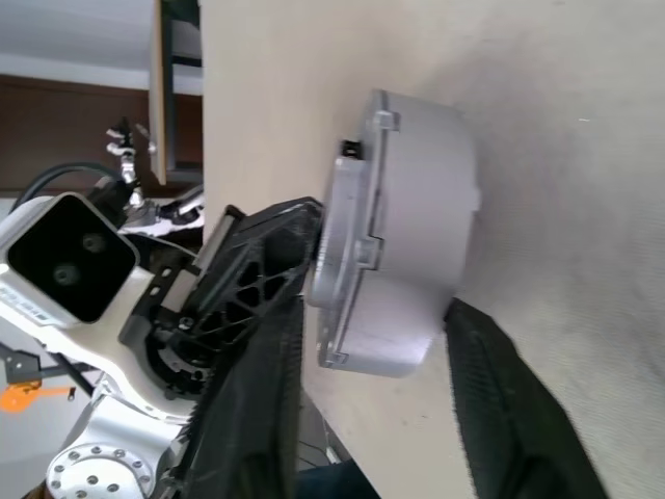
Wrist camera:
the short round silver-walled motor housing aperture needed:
3.0 cm
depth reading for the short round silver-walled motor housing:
8.3 cm
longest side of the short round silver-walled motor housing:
6.5 cm
